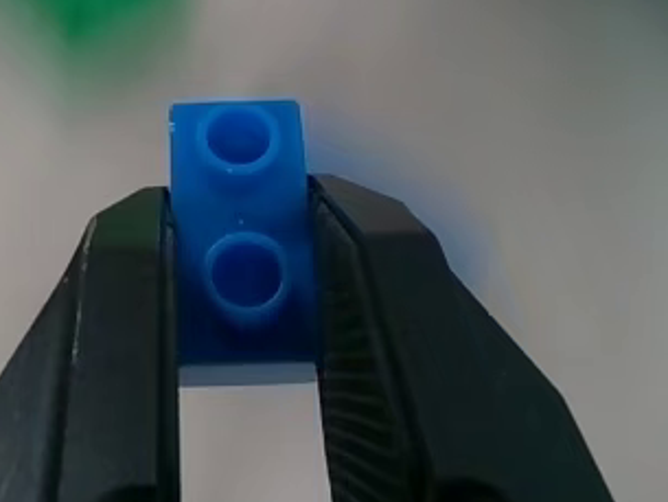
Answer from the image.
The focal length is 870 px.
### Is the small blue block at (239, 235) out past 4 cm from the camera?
yes

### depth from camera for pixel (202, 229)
About 9.3 cm from the camera.

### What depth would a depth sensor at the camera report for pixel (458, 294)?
Around 7.4 cm.

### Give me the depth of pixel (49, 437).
Estimated at 6.1 cm.

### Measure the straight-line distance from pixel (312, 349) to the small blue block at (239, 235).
approx 1.4 cm

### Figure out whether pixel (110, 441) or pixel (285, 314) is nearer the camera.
Going with pixel (110, 441).

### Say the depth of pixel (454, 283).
Depth: 7.5 cm.

